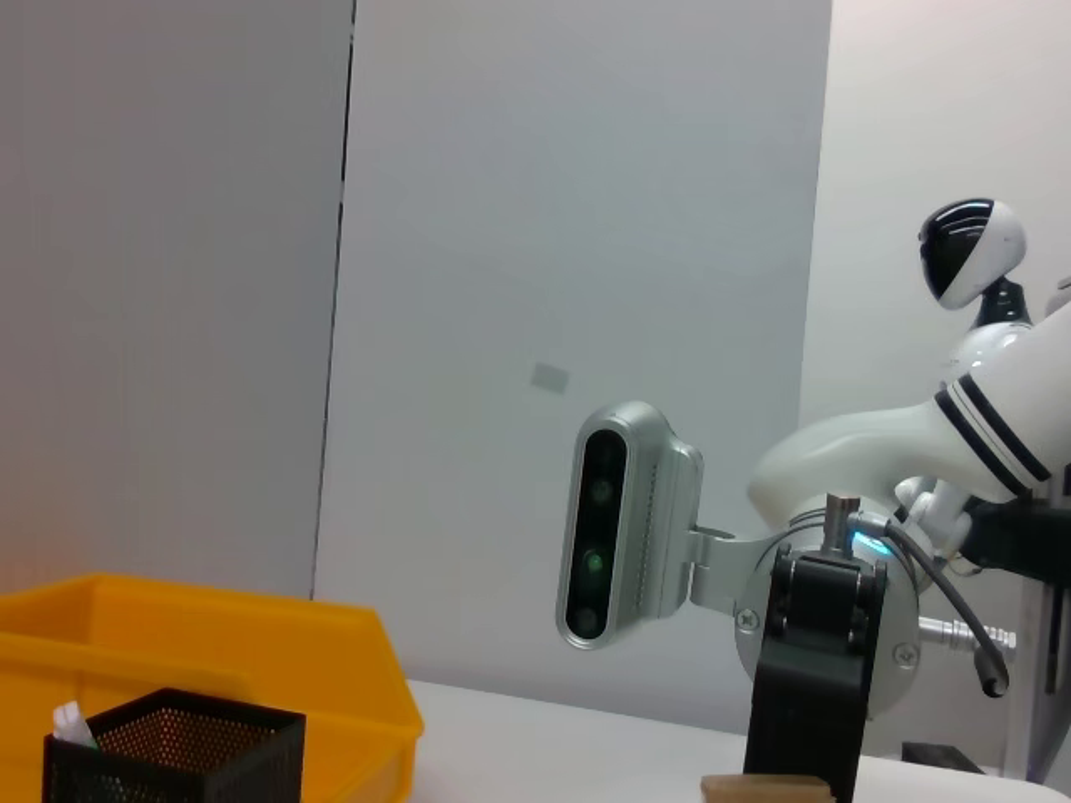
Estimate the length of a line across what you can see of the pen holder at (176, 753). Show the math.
Actual size ≈ 9.6 cm
Edges: (44, 746), (303, 746)
Size in the image = 303 - 44 = 259 px
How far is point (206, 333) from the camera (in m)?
0.72
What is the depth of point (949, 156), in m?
2.54
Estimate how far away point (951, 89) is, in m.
2.54
